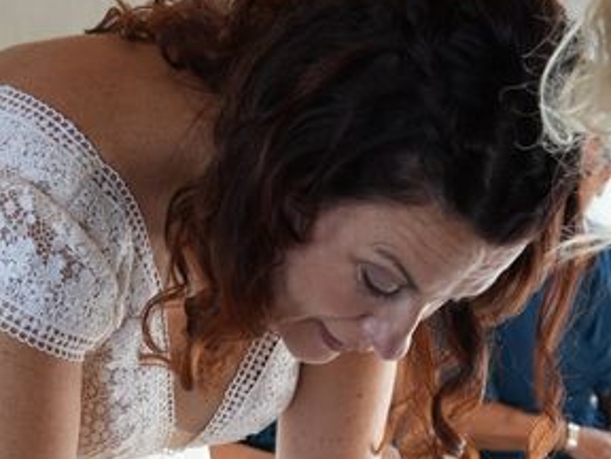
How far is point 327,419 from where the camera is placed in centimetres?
141

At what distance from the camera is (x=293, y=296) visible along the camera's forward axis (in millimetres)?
1129

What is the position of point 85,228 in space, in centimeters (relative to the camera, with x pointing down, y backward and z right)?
(0, -107, -18)

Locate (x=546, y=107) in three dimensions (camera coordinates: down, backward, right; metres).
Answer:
(-0.08, -0.91, 0.17)

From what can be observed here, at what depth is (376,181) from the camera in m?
1.04

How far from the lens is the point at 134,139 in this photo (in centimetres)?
112

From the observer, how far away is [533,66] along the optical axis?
1033 mm

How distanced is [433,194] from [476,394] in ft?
1.17

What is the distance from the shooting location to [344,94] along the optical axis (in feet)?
3.33

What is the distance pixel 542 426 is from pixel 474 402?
3.8 inches

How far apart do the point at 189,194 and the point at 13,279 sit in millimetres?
169

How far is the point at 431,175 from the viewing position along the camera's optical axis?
1033mm

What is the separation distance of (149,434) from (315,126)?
41 centimetres

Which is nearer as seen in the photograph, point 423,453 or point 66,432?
point 66,432

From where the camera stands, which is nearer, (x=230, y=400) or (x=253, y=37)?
(x=253, y=37)

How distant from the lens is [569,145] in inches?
41.0

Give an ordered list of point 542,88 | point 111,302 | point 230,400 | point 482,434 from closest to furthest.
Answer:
point 542,88 < point 111,302 < point 230,400 < point 482,434

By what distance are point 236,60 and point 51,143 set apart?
0.17 metres

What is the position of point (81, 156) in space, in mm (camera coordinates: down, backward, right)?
(-60, -1083, -183)

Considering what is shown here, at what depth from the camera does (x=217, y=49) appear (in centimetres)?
116

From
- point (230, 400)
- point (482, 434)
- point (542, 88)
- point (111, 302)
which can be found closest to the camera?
point (542, 88)

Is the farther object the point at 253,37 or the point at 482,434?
the point at 482,434

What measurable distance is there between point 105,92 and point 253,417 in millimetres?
404
